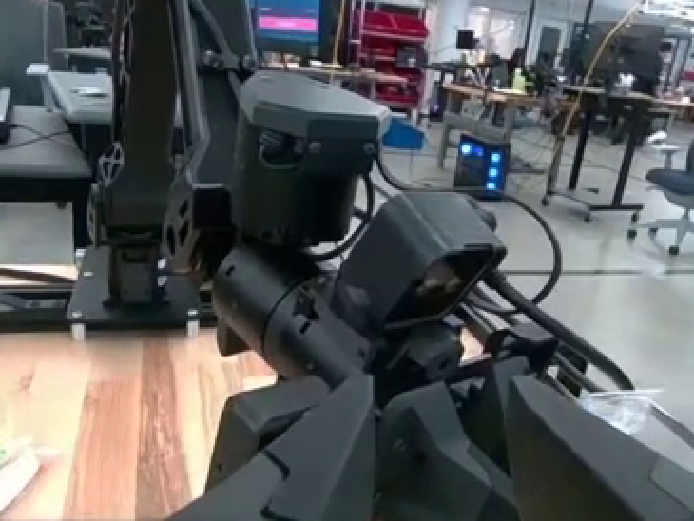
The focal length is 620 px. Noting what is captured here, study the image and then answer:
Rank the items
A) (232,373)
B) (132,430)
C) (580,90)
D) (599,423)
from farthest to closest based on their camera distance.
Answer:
(580,90), (232,373), (132,430), (599,423)

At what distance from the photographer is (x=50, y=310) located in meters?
0.616

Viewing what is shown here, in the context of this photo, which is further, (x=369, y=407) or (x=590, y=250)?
(x=590, y=250)

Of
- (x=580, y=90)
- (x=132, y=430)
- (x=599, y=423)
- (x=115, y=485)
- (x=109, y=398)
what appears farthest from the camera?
(x=580, y=90)

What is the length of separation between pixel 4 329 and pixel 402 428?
0.524 metres

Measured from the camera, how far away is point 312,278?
28.2cm

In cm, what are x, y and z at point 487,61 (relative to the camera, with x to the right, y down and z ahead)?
(127.1, -178.0, 556.7)

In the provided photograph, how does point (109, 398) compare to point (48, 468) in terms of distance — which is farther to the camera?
point (109, 398)

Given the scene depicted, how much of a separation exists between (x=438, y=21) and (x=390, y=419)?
20.185 feet

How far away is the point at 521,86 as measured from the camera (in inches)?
214.17

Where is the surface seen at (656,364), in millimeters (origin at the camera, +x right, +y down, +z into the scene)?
(1381, 460, 2643)

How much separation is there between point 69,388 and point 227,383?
0.130m

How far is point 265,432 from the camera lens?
18.0cm

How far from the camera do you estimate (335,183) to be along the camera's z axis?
0.269 meters

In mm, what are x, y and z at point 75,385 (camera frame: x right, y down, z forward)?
(-231, 106, 532)

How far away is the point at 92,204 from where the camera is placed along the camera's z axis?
605 mm

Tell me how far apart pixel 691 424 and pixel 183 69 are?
2.407m

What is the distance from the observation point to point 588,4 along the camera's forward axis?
5.187m

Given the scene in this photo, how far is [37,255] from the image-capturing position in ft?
8.519

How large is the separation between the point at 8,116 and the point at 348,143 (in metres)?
1.060

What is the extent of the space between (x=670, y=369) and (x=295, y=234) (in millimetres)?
2776

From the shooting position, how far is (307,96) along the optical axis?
275 millimetres

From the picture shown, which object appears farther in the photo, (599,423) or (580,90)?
(580,90)
